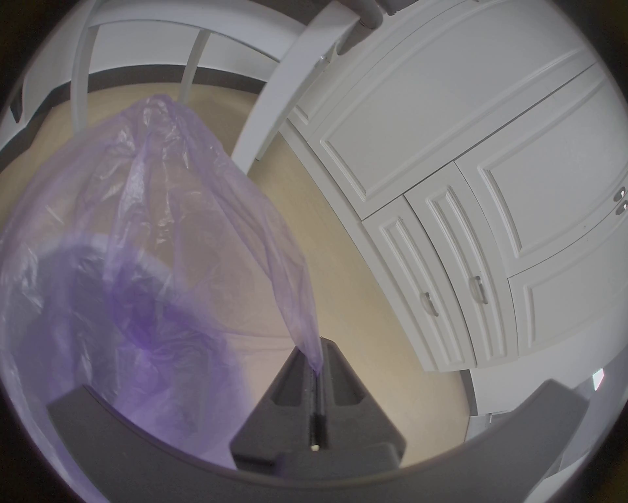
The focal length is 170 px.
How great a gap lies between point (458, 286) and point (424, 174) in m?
0.37

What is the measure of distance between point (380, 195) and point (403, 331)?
1.871ft

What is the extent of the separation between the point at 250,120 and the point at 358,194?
503 mm

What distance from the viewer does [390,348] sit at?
550 millimetres

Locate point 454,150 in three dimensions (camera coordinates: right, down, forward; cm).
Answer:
(38.8, -27.9, 33.8)

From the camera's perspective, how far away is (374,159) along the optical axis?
1.625 feet

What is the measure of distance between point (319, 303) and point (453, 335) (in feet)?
1.82

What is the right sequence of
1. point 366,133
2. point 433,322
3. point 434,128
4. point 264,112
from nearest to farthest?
point 264,112, point 434,128, point 366,133, point 433,322

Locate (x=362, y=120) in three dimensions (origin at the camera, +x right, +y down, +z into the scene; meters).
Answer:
(0.161, -0.436, 0.464)

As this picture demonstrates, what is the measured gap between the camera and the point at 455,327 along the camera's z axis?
1.589 feet

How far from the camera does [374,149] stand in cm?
48.3

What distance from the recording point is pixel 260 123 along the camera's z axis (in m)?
0.13

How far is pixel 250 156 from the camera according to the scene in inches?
6.55

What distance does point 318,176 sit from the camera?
665mm

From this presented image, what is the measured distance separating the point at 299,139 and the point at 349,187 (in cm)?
32.0

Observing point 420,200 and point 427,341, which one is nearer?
point 420,200

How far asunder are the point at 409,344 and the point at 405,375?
0.14 meters

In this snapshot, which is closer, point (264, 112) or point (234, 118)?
point (264, 112)

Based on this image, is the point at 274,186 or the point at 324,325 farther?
the point at 274,186

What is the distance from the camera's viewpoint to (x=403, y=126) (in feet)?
1.31

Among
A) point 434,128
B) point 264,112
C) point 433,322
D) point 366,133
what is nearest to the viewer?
point 264,112

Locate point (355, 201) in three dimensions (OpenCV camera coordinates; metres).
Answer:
(0.154, -0.184, 0.596)

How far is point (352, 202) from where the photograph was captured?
605 mm
